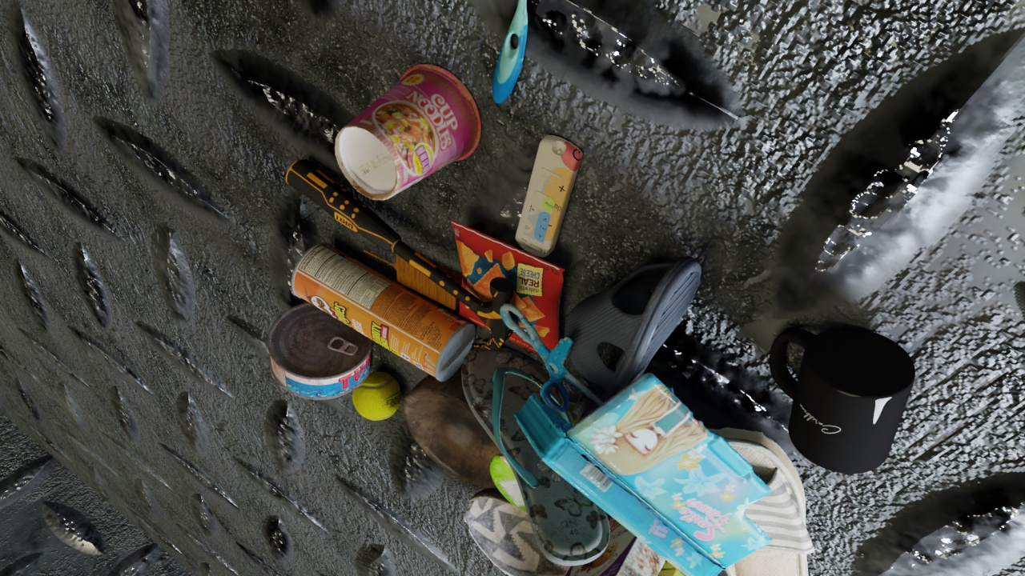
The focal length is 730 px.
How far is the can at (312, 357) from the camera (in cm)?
94.0
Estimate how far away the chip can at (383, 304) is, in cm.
86.3
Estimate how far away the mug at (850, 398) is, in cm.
59.5
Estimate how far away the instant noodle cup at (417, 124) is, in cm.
65.8
